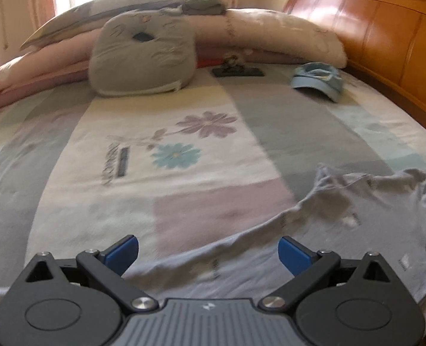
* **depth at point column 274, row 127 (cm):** 40.0
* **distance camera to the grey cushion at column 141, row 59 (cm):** 50.3
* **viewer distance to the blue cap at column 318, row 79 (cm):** 56.0
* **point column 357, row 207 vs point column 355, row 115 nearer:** point column 357, row 207
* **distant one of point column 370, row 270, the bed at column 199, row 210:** bed at column 199, row 210
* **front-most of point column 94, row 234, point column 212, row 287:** point column 212, row 287
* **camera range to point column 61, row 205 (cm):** 24.6
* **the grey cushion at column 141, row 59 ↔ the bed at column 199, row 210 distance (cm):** 45.4
